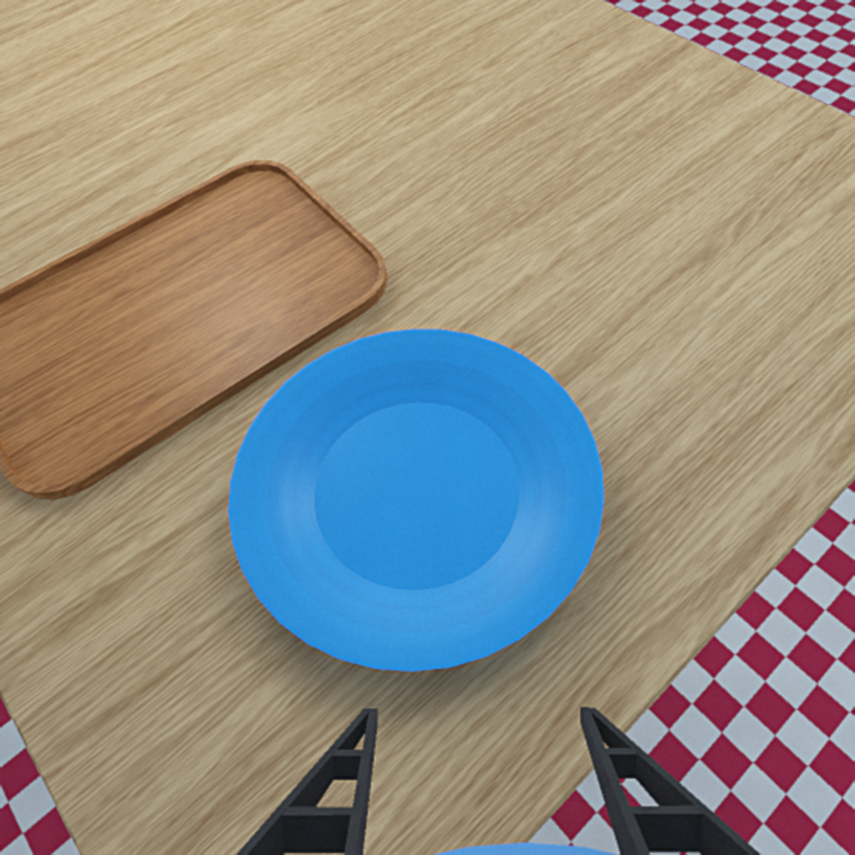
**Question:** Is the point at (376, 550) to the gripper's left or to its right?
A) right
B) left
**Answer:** B)

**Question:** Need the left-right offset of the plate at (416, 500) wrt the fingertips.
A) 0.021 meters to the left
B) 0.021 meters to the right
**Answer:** A)

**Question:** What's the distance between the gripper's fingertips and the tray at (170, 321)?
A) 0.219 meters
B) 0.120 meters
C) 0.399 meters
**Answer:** C)

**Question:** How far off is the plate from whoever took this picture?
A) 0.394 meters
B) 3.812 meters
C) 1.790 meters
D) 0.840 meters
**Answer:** A)

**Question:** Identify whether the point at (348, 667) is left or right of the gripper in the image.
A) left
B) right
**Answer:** A)

